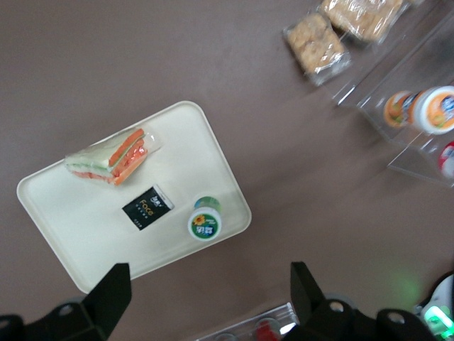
Query: Are your fingers closer to the small black packet or the gum?
Result: the gum
